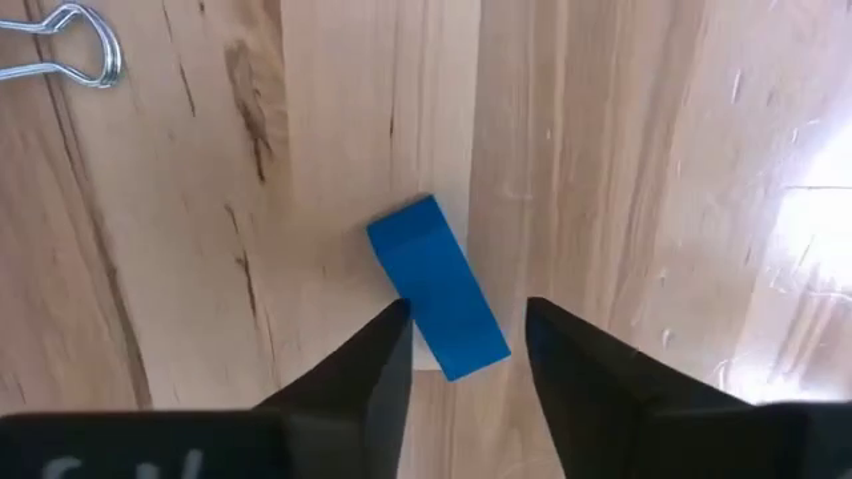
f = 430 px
Horizontally, the blue eraser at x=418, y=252 is offset from the gripper to the left.
